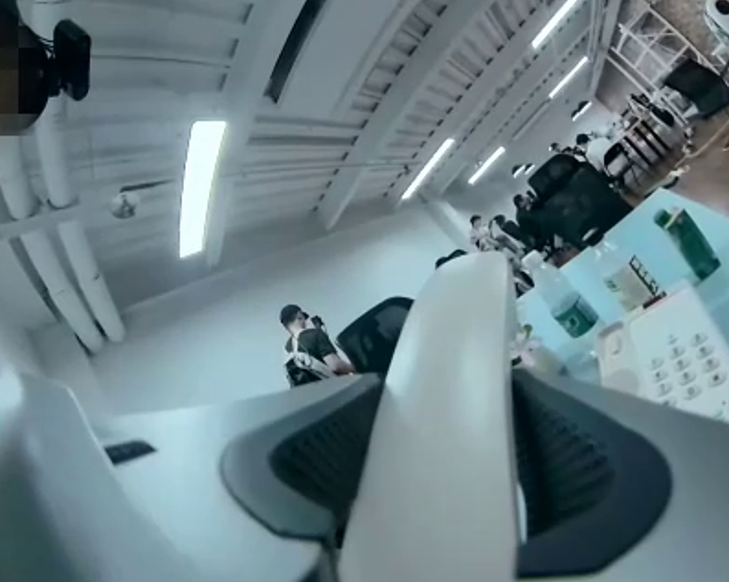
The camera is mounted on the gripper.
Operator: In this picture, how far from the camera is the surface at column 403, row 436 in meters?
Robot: 0.09
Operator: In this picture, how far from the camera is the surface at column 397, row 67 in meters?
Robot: 2.17
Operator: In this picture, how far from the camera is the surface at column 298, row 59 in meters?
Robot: 1.36
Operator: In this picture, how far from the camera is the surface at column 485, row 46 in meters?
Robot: 2.37
